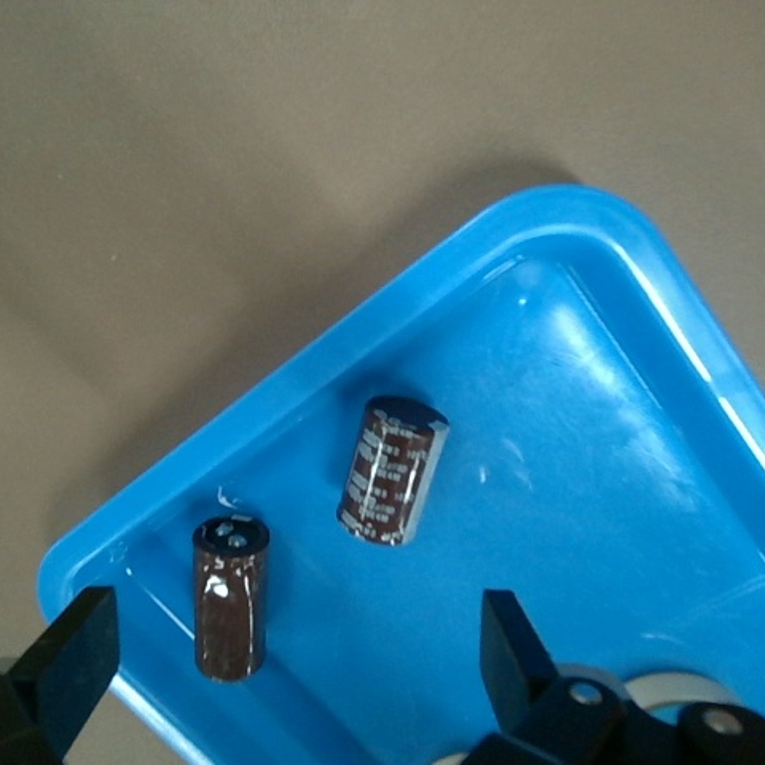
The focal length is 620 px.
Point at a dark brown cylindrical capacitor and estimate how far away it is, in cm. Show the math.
Location: (231, 542)
Edge pixels: (231, 515), (231, 679)
Size in pixels = 679 - 515 = 164 px
Actual size ≈ 6.5 cm
Depth = focal length × actual size / size in pixels = 620 × 6.5 / 164 = 24.6 cm
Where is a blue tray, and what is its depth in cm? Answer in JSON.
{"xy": [625, 485], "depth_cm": 23.0}
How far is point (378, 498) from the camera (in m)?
0.210
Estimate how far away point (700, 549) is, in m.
0.236
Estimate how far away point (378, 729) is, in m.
0.284
